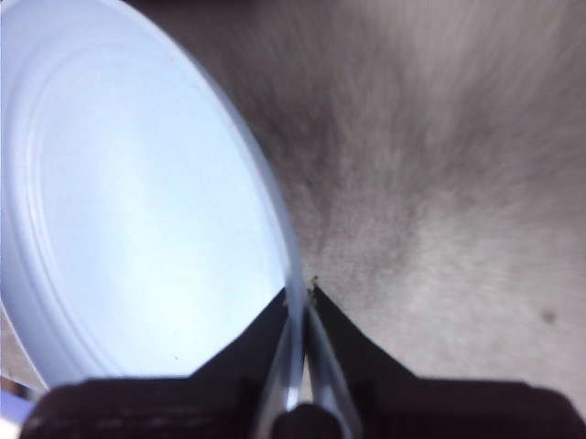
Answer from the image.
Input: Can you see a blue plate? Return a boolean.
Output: True
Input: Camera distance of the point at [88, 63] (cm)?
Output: 16.3
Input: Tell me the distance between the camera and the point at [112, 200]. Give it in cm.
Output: 19.1
